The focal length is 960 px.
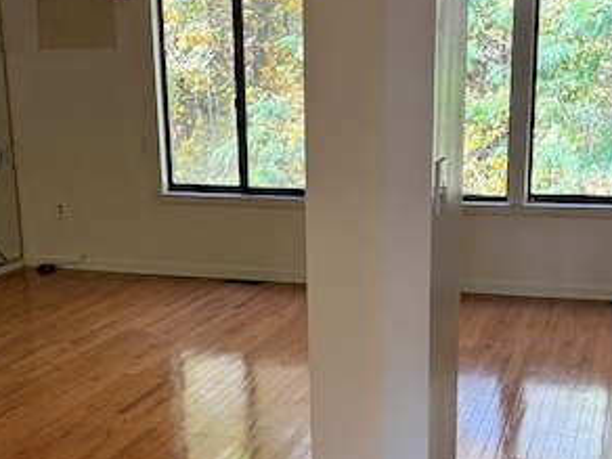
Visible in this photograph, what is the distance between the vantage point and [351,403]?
2.74m

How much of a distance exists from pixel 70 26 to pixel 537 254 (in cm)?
353

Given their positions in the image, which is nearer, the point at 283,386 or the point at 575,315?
the point at 283,386

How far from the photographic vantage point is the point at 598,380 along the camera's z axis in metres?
4.51

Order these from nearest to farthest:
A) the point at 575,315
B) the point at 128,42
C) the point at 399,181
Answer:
the point at 399,181
the point at 575,315
the point at 128,42

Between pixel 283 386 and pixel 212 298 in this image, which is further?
pixel 212 298

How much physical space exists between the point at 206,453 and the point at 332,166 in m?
1.54

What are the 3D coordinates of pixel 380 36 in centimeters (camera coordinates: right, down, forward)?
(19, -49, 255)

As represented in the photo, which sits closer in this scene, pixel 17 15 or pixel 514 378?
pixel 514 378

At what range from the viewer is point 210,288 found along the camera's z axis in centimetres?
652

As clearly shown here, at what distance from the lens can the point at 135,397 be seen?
4.35 meters

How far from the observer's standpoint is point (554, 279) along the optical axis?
613 centimetres

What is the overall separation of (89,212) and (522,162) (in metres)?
3.08

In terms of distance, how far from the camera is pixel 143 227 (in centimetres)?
691

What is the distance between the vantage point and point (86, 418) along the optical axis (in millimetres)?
4087

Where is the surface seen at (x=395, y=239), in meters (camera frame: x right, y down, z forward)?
(0.21, 0.03, 2.30)

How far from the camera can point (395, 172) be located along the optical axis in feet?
7.47

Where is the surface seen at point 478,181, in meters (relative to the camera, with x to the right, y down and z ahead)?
(1.13, -0.31, 6.32)

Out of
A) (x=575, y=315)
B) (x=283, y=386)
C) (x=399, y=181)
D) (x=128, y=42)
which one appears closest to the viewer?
(x=399, y=181)

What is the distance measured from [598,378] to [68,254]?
410cm

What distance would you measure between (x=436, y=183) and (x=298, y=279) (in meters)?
4.35

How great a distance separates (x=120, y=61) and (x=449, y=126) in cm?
471

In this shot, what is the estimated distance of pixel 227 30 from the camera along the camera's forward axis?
6.59 meters
